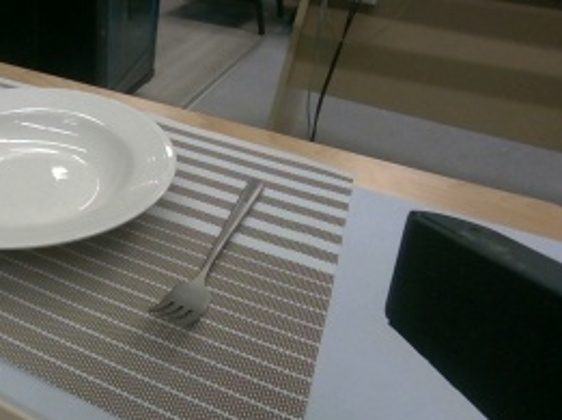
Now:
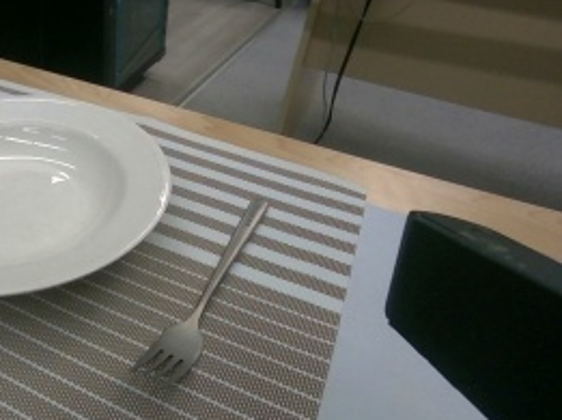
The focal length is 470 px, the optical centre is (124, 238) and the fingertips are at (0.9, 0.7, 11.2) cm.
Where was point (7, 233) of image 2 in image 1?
[23, 203]
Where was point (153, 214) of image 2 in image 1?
[159, 189]
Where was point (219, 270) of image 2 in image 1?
[222, 238]
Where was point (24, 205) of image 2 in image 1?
[39, 181]
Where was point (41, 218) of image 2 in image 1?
[55, 191]
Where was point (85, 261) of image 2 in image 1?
[92, 226]
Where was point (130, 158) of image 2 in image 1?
[137, 142]
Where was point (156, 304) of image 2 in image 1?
[161, 265]
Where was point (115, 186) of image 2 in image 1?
[123, 166]
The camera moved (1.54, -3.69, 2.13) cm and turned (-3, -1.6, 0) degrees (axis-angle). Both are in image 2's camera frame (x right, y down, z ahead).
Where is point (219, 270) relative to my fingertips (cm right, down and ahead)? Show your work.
In image 1: (222, 238)
Lens distortion: small
With the camera's turn undone = (222, 238) rotated by (3, 1.6, 0) degrees = (236, 213)
Parallax in y = 213 - 270 = -57 px
Pixels from centre = 213 - 238 = -25 px
Depth = (focal length × move down - pixels from centre × move ahead) / parallax = (470 × (-3.69) - (-25) × 2.13) / (-57) = (-1734.3 - (-53.25)) / (-57) = -1681.05 / (-57) = 29.5 cm
Right of the camera = (x - centre x) × depth / focal length = (219 - 124) × 29.5 / 470 = 6.0 cm
Down from the camera = (y - centre y) × depth / focal length = (270 - 238) × 29.5 / 470 = 2.0 cm
Offset = (right, down, depth) - fingertips = (6.0, 2.0, 29.5) - (0.9, 0.7, 11.2) = (5.1, 1.3, 18.3) cm
Would closing now pinch that exact spot? no
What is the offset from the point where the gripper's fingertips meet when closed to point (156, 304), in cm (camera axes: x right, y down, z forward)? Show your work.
In image 1: (161, 265)
Lens distortion: small
With the camera's turn undone = (161, 265) rotated by (3, 1.6, 0) degrees = (174, 240)
Parallax in y = 240 - 304 = -64 px
Pixels from centre = 240 - 238 = 2 px
Depth = (focal length × move down - pixels from centre × move ahead) / parallax = (470 × (-3.69) - 2 × 2.13) / (-64) = (-1734.3 - 4.26) / (-64) = -1738.56 / (-64) = 27.2 cm
Right of the camera = (x - centre x) × depth / focal length = (156 - 124) × 27.2 / 470 = 1.9 cm
Down from the camera = (y - centre y) × depth / focal length = (304 - 238) × 27.2 / 470 = 3.8 cm
Offset = (right, down, depth) - fingertips = (1.9, 3.8, 27.2) - (0.9, 0.7, 11.2) = (1.0, 3.1, 16.0) cm
Would closing now pinch that exact spot? no
